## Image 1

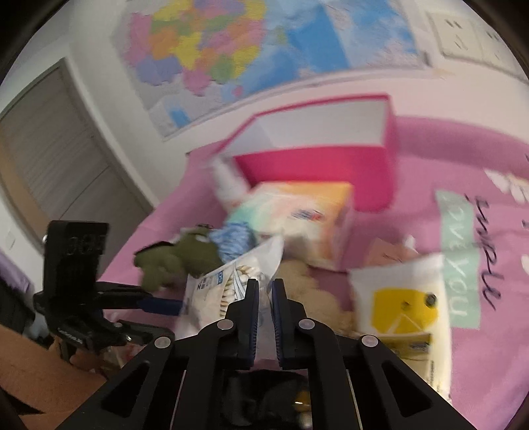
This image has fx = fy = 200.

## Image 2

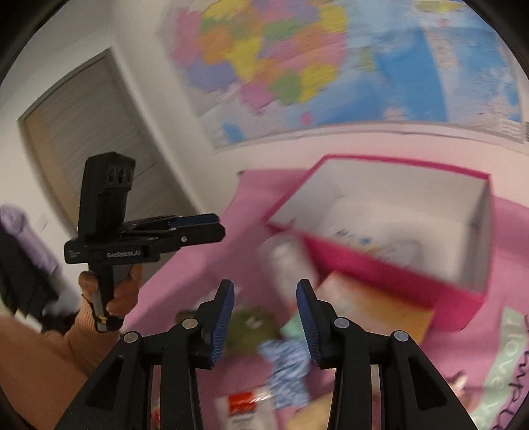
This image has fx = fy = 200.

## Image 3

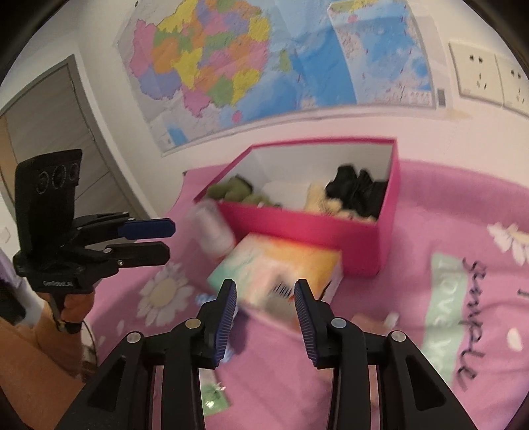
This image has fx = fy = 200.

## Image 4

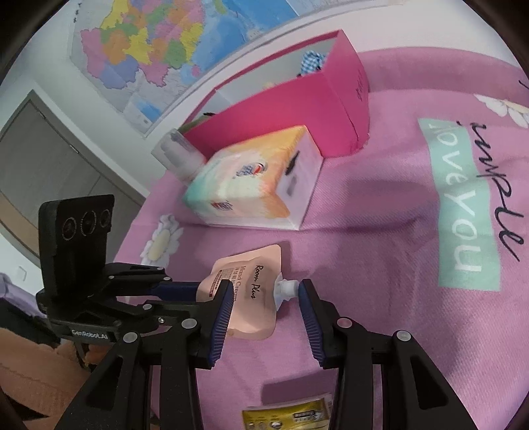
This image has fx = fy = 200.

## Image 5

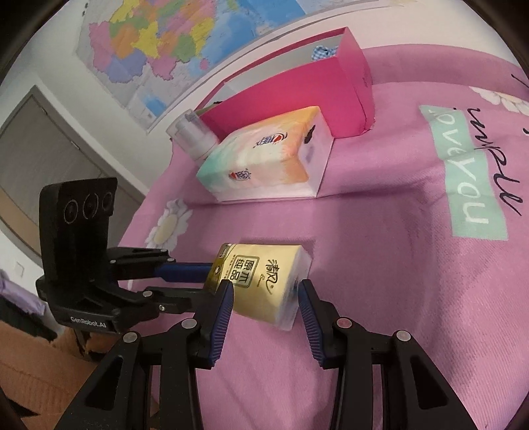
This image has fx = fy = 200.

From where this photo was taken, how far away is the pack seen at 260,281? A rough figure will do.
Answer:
Roughly 12 cm.
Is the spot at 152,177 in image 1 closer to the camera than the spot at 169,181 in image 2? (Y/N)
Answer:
Y.
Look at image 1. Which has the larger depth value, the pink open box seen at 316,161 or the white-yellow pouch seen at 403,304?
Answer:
The pink open box.
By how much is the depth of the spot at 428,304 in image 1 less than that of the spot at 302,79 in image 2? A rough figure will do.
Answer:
19 cm.
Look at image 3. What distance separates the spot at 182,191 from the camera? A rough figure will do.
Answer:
Roughly 64 cm.
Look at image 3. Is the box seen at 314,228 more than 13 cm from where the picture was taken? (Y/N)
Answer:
Y.
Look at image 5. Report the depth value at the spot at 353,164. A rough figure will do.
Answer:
Roughly 17 cm.
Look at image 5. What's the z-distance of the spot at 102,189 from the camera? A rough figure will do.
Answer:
Roughly 13 cm.
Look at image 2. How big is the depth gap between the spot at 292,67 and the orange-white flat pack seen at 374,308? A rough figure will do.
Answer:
Roughly 13 cm.
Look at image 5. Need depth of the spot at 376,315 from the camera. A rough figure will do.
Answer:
Roughly 10 cm.
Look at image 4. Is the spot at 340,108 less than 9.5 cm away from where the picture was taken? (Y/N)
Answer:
N.
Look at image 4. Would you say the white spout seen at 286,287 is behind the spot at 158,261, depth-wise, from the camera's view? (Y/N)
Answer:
N.
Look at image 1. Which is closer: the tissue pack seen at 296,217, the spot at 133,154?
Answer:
The tissue pack seen at 296,217.
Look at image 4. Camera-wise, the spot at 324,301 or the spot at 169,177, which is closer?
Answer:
The spot at 324,301.
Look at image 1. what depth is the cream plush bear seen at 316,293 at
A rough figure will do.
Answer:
Roughly 16 cm.
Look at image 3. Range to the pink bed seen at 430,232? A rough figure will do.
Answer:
Roughly 22 cm.
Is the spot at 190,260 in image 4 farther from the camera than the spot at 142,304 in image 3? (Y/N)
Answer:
N.
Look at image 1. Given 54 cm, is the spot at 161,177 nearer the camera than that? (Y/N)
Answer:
N.
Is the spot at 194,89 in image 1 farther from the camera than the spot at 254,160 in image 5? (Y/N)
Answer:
Y.
